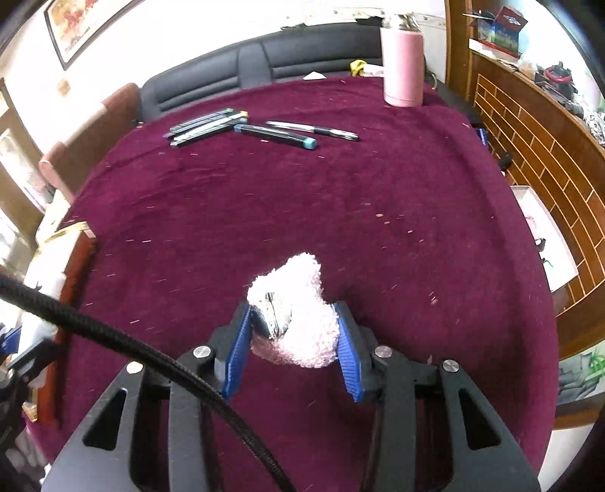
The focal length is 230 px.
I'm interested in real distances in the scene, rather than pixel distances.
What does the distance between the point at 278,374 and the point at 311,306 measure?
0.070 meters

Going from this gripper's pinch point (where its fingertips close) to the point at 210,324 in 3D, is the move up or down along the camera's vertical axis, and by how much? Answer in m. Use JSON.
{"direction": "down", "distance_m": 0.024}

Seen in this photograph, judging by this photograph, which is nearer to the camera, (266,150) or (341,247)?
(341,247)

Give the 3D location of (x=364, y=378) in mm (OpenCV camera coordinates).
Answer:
(25, 44, 68)

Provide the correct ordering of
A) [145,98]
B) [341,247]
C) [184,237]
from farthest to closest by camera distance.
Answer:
[145,98], [184,237], [341,247]

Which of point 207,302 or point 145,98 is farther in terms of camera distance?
point 145,98

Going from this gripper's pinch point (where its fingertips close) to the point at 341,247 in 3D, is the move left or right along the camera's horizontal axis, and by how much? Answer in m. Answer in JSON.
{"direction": "right", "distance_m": 0.040}

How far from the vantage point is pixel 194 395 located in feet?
0.174

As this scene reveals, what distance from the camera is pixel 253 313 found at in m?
0.111

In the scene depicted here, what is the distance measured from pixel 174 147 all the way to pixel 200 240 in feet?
0.884

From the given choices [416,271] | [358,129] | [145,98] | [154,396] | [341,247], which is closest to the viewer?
[154,396]

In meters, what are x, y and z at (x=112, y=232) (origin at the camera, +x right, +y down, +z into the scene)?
(-0.271, -0.026, 0.277)

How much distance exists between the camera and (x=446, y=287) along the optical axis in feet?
0.486

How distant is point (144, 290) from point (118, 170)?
15.07 inches

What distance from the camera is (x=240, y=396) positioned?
137 millimetres

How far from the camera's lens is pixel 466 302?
13.7 centimetres

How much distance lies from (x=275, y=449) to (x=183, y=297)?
0.147 metres

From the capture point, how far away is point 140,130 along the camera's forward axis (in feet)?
1.713

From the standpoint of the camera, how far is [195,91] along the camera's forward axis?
1.094 metres

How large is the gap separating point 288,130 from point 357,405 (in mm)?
330

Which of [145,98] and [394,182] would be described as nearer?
[394,182]

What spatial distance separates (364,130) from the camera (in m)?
0.275

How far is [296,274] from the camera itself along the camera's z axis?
116 mm

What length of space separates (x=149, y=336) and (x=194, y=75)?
1476mm

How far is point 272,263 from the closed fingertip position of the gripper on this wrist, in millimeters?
70

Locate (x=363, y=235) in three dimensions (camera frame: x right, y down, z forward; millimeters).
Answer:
(61, -11, 189)

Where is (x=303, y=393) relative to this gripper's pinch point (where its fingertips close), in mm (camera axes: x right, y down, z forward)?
(7, 58, 3)
